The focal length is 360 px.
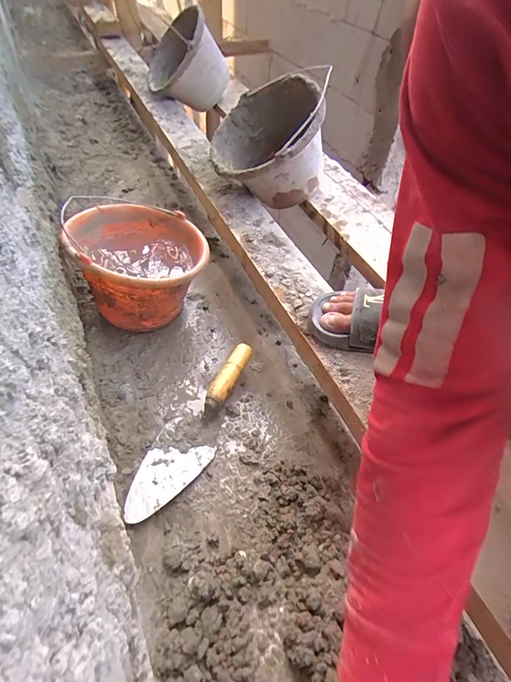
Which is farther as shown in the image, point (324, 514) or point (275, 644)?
point (324, 514)

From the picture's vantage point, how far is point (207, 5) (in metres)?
1.463

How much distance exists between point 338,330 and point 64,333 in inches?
14.18

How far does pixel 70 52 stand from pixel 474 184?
6.669 feet

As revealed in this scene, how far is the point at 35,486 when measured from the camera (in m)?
0.192

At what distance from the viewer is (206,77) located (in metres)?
1.014

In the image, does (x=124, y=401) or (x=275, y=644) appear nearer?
(x=275, y=644)

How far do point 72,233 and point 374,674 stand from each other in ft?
2.275

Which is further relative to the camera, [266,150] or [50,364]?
[266,150]

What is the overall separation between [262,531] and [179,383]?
0.896 ft

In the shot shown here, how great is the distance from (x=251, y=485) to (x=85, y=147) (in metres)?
1.216

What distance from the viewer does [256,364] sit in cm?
68.6

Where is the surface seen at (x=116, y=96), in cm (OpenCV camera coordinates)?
(-58.0, -102.4, 150.3)

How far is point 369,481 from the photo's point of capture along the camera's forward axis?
25.9 cm

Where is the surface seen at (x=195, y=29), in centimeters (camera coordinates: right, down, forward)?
(-15.0, -78.3, 90.2)

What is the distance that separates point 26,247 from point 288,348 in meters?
0.484

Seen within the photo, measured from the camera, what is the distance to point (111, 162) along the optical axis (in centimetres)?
114.5

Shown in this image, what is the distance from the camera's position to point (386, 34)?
1059 mm

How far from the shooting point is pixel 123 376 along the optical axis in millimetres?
609

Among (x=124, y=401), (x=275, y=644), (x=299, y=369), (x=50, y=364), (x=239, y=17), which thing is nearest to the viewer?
(x=50, y=364)

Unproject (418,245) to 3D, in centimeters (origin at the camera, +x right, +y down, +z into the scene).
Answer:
(9.6, -5.6, 21.0)

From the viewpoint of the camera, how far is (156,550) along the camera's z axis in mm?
457

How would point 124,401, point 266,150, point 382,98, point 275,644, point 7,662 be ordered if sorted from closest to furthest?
point 7,662, point 275,644, point 124,401, point 266,150, point 382,98
